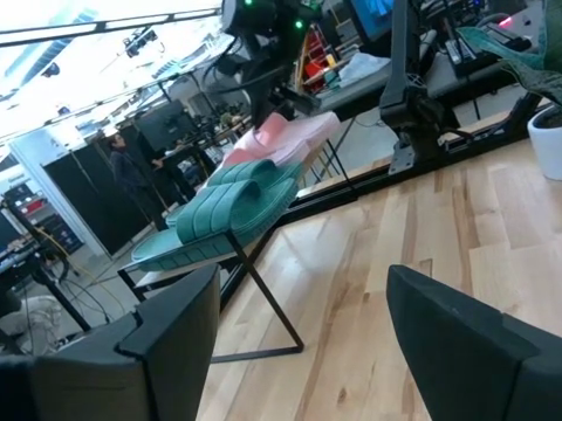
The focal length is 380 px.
What's the distance from my viewpoint to the point at (532, 97)?
61.6 cm.

I'm trying to figure out if the point at (171, 303) or the point at (406, 99) is closer to the camera. Which?
The point at (171, 303).

Depth of the point at (437, 263) from the viewer?
47.9 cm.

Tell me if the point at (32, 96) is beyond 900 cm from the camera.
No.

